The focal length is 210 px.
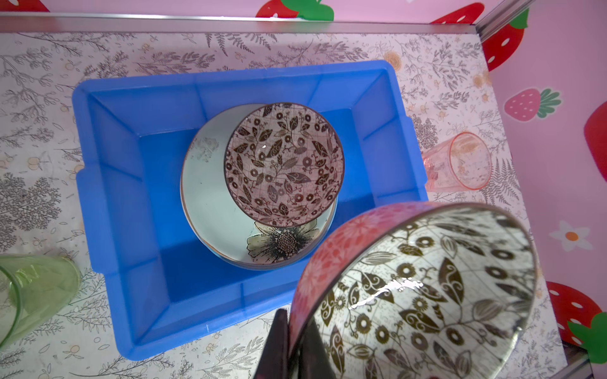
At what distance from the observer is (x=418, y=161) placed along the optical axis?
0.286m

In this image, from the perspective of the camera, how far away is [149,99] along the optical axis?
22.8 cm

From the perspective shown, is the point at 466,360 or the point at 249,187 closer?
the point at 466,360

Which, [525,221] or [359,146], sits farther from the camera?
[525,221]

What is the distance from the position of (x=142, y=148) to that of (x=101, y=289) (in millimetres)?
174

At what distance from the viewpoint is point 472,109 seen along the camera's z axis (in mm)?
459

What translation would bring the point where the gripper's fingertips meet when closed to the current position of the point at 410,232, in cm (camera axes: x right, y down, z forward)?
(6.7, -3.3, 2.7)

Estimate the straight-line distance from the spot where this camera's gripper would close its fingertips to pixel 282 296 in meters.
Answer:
0.135

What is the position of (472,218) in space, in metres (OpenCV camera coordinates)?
(0.083, 0.009, 0.099)

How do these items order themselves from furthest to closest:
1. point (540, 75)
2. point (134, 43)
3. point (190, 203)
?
point (540, 75) > point (134, 43) > point (190, 203)

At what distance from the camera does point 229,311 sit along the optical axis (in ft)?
0.691

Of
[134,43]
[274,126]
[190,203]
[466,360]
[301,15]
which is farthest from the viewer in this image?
[301,15]

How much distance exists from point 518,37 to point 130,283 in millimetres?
830

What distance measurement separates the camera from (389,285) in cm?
13.8

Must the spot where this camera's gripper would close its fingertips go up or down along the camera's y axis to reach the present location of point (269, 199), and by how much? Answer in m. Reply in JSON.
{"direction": "up", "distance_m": 0.050}

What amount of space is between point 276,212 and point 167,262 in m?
0.168

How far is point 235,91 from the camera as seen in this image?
251 mm

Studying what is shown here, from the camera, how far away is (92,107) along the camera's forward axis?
0.666 feet

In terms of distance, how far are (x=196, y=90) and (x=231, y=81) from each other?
0.128ft

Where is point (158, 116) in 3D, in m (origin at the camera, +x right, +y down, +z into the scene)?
(-0.166, -0.094, 0.259)

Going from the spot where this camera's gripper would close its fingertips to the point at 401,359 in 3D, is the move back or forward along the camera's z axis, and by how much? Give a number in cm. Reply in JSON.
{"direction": "forward", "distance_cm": 3.3}

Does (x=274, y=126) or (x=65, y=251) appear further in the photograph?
(x=65, y=251)

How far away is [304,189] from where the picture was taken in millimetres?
244

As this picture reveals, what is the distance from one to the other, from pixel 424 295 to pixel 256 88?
25.3cm

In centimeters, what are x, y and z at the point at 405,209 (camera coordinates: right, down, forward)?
(4.3, 0.4, 8.2)

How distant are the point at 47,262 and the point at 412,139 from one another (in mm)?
441

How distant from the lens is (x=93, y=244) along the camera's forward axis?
18.7 centimetres
